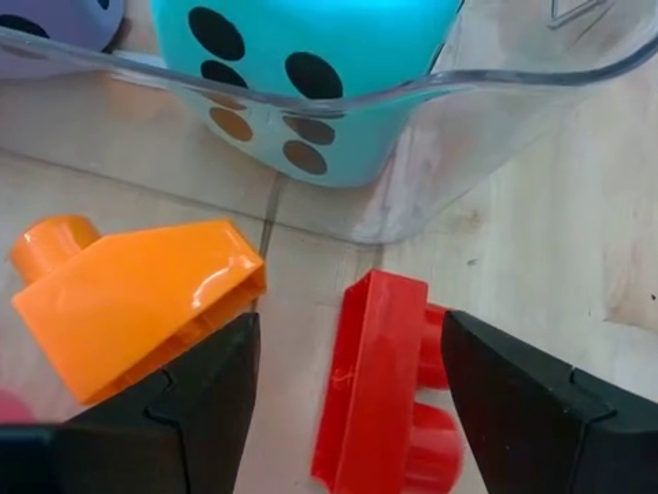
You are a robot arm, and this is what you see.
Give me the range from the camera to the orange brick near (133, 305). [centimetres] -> 12
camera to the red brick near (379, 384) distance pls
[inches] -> 5
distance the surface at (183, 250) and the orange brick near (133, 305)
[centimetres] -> 2
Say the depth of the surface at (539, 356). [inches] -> 3
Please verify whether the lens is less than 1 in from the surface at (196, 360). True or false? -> False
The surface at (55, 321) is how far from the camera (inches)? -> 5
